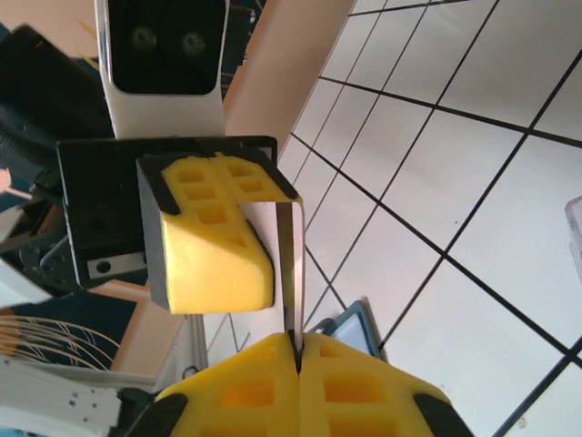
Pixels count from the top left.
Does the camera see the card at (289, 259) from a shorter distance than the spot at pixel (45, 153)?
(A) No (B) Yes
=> B
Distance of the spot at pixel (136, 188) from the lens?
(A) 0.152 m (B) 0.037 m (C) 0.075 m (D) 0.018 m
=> A
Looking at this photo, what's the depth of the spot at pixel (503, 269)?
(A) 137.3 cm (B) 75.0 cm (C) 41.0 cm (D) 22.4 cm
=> D
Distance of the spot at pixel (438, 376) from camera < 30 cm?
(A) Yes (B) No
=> A
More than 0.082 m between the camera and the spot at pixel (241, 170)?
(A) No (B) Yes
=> B
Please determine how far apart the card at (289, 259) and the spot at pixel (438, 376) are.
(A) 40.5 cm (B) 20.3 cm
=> B
